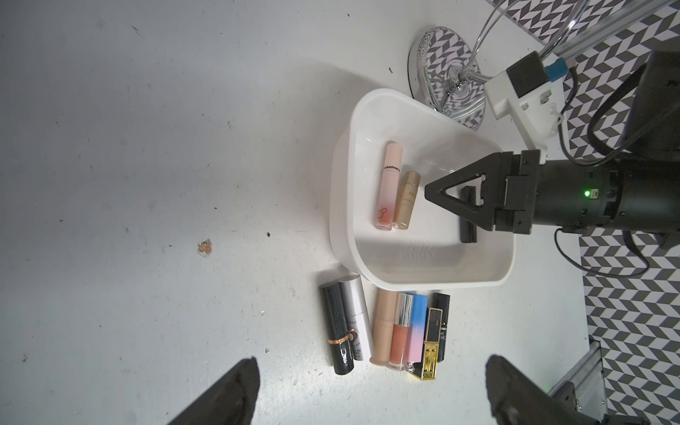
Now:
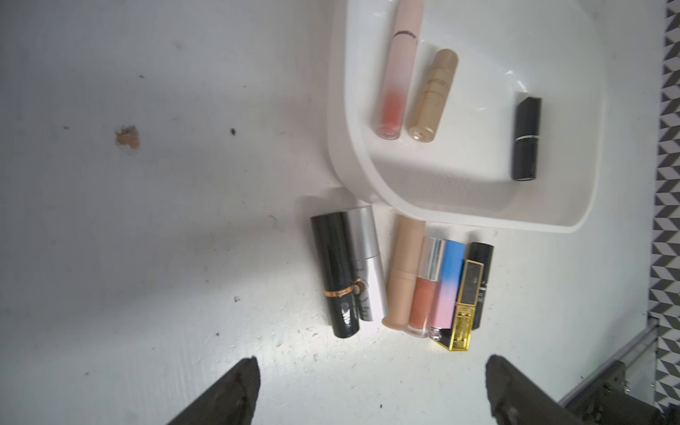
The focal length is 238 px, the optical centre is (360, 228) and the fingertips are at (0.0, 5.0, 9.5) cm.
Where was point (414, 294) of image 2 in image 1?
[392, 337]
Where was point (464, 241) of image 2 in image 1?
[427, 293]
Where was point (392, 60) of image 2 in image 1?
[383, 185]
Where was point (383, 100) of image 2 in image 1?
[378, 211]
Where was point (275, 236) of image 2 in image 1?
[293, 302]
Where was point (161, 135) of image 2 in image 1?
[224, 242]
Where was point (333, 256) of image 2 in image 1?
[335, 314]
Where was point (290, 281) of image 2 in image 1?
[303, 334]
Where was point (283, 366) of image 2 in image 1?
[297, 401]
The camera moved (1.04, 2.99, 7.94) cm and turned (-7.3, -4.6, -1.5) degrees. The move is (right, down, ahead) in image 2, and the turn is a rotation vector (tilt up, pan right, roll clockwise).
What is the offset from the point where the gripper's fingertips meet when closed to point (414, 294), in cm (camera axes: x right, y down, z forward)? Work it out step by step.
In image 1: (392, 337)
Lens distortion: small, but non-square pixels can throw off triangulation
Depth by eye ≈ 19.8 cm
Right of the camera ≈ 4.4 cm
Down from the camera ≈ 5.1 cm
Offset = (right, down, depth) - fingertips = (4.4, 5.1, 19.8) - (0.0, 5.0, 9.5) = (4.4, 0.1, 10.3) cm
Between the fingers? no
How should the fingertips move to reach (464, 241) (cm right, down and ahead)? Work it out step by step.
In image 1: (427, 293)
Lens distortion: small, but non-square pixels can throw off triangulation
Depth by eye ≈ 24.0 cm
Right of the camera ≈ 10.4 cm
Down from the camera ≈ 1.1 cm
Offset = (right, down, depth) - fingertips = (10.4, 1.1, 24.0) - (0.0, 5.0, 9.5) = (10.4, -3.9, 14.5) cm
Between the fingers? no
